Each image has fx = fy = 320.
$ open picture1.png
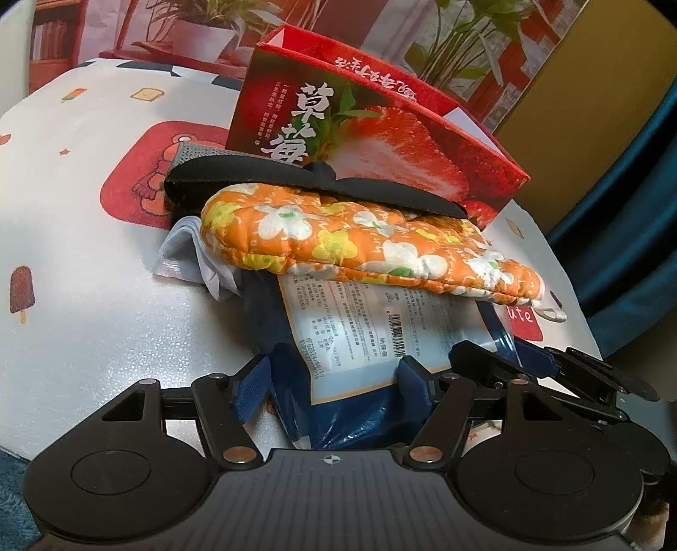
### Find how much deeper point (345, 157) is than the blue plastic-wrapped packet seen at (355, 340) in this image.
approx. 12.6 centimeters

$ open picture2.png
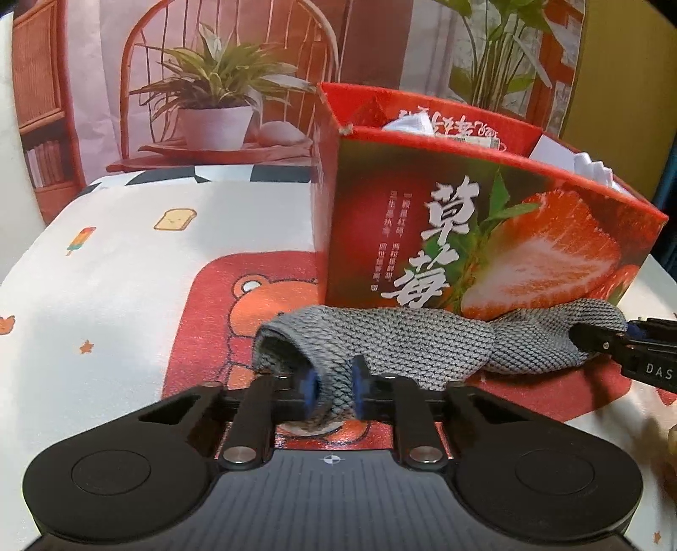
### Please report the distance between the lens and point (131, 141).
approx. 46.3 centimeters

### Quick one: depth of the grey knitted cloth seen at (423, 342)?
approx. 16.3 centimeters

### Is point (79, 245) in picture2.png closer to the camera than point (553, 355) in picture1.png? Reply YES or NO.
NO

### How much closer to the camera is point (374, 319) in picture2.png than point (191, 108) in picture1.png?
14.3 centimeters

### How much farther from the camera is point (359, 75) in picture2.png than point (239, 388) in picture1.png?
34.4 centimeters

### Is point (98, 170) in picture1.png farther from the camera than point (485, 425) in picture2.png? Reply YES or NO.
YES

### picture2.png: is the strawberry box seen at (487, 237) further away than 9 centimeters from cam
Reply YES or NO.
YES

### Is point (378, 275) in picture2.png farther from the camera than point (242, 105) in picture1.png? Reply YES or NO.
NO

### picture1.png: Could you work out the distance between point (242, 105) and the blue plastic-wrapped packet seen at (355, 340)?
approx. 20.5 centimeters

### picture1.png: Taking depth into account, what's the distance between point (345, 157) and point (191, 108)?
approx. 21.8 centimeters

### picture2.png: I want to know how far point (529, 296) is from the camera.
approx. 19.1 centimeters

